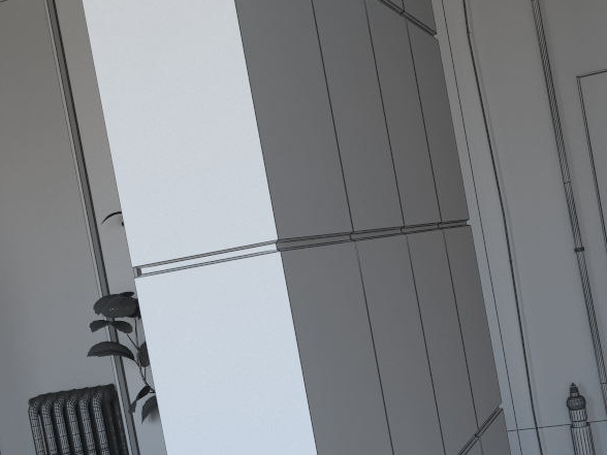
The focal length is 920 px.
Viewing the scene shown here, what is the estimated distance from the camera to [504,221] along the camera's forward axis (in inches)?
214

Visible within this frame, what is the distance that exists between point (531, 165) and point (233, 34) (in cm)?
363

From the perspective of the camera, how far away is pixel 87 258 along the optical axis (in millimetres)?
6637

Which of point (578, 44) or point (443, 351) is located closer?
point (443, 351)

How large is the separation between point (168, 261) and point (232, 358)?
0.28m

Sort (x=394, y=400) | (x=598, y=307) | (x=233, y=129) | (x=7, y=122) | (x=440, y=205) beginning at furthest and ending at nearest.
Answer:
(x=7, y=122) > (x=598, y=307) > (x=440, y=205) > (x=394, y=400) > (x=233, y=129)

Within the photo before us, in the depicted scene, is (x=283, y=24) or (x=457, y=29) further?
(x=457, y=29)

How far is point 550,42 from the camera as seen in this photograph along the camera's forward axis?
5347 millimetres

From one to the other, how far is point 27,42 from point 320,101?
4788 millimetres

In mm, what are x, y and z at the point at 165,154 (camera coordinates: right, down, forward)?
(-320, -170, 2197)

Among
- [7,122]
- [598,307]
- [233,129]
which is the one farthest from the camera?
[7,122]

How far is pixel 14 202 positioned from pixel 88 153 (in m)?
1.30

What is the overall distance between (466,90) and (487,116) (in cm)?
21

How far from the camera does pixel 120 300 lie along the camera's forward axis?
535 cm

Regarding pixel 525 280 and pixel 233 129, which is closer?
pixel 233 129

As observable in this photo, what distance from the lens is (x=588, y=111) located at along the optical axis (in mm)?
5263

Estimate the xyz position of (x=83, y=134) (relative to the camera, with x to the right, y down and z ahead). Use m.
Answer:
(-1.35, -0.57, 5.84)

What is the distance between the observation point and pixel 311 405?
209 centimetres

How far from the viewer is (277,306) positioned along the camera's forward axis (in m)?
2.10

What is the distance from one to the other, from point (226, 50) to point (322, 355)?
29.4 inches

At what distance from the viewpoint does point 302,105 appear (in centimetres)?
238

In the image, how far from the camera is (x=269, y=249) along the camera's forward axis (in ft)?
6.95

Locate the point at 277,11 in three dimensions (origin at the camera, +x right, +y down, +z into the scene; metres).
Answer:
(-0.06, -0.54, 2.34)
